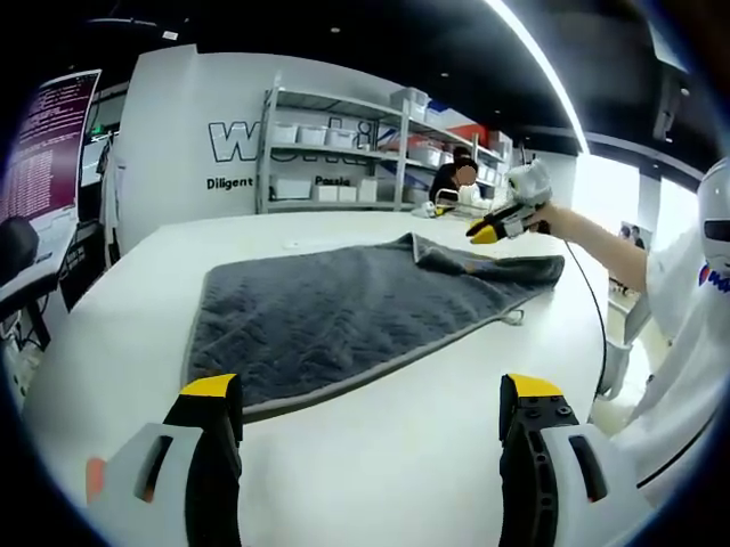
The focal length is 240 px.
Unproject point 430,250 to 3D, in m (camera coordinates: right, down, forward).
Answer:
(0.116, -0.043, 0.443)

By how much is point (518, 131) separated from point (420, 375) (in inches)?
246.41

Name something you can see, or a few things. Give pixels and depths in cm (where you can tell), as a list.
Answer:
- ceiling strip (540, 57)
- white table (376, 445): 12.6 cm

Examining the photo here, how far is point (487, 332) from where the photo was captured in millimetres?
257

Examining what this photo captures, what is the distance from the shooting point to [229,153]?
2.044 m

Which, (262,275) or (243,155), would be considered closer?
(262,275)

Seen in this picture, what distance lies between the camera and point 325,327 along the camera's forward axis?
23.6 centimetres

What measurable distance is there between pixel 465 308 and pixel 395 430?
0.206m

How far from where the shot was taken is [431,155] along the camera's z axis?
2.940 meters

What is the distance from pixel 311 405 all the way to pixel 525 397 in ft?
0.454

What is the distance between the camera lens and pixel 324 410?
0.149 metres

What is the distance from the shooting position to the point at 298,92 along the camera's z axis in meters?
1.735

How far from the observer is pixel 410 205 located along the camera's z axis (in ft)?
9.020

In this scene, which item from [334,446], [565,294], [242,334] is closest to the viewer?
[334,446]

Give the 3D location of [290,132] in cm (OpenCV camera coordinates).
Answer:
(-76.5, -136.7, 197.7)

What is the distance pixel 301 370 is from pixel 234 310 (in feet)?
0.414

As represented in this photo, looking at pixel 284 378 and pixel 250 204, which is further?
pixel 250 204

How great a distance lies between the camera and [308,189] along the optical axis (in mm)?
2440
